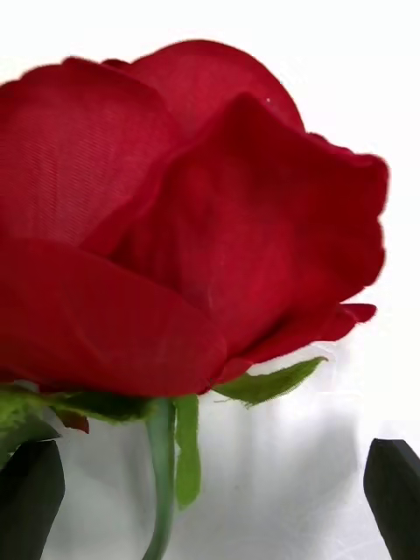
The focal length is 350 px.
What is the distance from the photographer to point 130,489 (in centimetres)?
11.6

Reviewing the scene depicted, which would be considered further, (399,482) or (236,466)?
(236,466)

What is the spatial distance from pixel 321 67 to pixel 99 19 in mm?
72

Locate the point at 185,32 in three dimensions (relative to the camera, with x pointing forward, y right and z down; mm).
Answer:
(107, -6, -78)

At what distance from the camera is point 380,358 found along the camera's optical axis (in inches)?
4.40

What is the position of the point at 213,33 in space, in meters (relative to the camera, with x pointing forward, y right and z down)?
(0.107, 0.002, -0.078)

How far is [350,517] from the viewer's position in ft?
0.378

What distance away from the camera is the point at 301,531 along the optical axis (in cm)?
11.6

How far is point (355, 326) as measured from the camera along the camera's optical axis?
0.111 metres

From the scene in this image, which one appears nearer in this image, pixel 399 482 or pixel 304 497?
pixel 399 482

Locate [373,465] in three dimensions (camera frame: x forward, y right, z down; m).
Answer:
(0.093, 0.046, 0.050)

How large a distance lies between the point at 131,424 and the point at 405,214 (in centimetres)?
11.2

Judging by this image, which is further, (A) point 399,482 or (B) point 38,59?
(B) point 38,59

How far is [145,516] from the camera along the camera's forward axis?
11.7cm

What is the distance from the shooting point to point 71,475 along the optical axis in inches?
4.57

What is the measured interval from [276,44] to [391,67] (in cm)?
3.7

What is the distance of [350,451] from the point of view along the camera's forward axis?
0.114 meters

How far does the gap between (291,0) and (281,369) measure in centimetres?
11.6

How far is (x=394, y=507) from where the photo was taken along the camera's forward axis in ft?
0.273

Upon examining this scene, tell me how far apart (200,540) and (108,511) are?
0.033 meters
